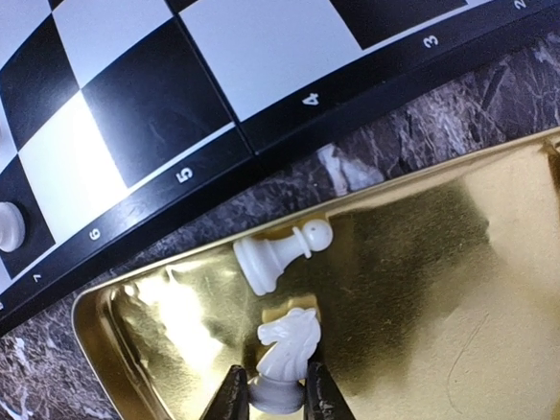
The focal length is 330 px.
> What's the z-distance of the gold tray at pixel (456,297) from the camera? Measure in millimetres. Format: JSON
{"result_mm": 85}
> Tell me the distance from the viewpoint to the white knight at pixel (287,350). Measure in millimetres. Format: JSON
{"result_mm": 87}
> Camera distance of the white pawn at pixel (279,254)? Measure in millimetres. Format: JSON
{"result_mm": 80}
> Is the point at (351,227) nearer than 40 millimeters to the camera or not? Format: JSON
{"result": false}
